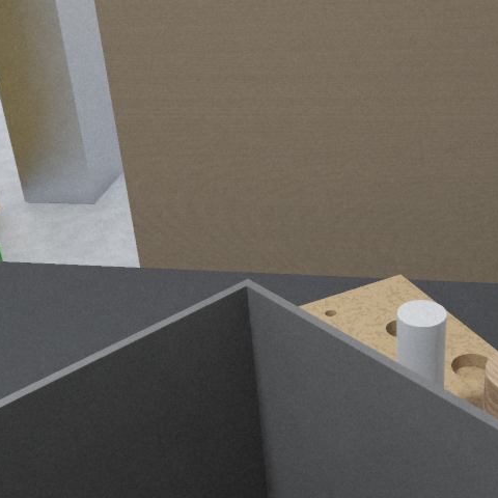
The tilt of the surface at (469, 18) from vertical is 0 deg.
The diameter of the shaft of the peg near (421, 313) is 0.019 m.
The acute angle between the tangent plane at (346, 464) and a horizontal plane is 90 deg.
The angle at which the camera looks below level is 28 deg.
